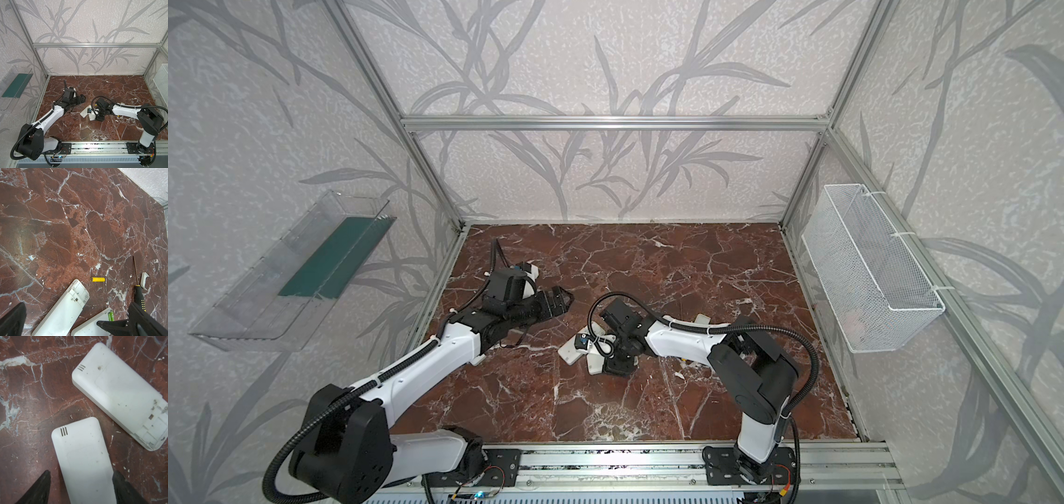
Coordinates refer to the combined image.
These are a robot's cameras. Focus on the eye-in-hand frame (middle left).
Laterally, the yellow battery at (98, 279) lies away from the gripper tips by 2.2 inches to the right.
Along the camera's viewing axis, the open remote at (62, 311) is 7.9 inches out.
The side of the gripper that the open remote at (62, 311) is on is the left.
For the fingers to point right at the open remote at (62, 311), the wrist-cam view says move down.
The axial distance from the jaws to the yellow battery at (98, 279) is 5.7 inches.
